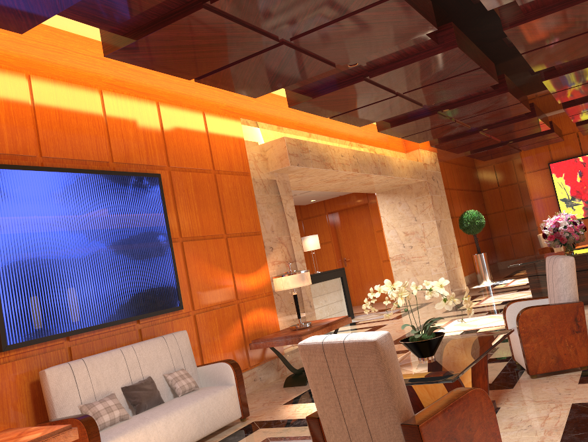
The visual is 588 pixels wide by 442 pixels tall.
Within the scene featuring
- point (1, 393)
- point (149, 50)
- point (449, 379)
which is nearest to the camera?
point (449, 379)

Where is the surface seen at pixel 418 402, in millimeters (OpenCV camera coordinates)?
(880, 1280, 4160)

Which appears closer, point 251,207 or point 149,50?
point 149,50

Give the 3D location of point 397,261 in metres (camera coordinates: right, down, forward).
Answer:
(2.47, 0.96, 13.90)

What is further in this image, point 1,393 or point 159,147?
point 159,147

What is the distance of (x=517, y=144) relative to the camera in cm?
1435

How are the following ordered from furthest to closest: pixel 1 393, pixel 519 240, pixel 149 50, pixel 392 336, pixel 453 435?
pixel 519 240 → pixel 392 336 → pixel 149 50 → pixel 1 393 → pixel 453 435

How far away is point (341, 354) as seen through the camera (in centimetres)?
270

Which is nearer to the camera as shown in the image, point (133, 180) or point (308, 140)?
point (133, 180)

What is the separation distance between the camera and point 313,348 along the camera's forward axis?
112 inches

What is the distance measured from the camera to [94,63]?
592cm

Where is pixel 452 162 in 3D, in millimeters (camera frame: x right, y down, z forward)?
(4674, -1740, 17148)

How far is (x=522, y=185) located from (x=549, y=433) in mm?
16502

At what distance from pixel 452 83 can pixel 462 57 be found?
1.07 metres

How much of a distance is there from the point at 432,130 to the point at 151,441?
7701mm

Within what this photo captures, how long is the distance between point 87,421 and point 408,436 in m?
2.61

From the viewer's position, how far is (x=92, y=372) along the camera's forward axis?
4.82 meters

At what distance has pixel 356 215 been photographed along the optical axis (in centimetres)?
1625

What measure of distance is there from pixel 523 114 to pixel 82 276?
9.06 m

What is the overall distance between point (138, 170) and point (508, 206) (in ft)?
51.4

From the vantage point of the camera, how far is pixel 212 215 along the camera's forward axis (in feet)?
22.9

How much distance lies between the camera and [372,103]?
786 centimetres

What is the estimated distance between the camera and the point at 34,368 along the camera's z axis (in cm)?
470
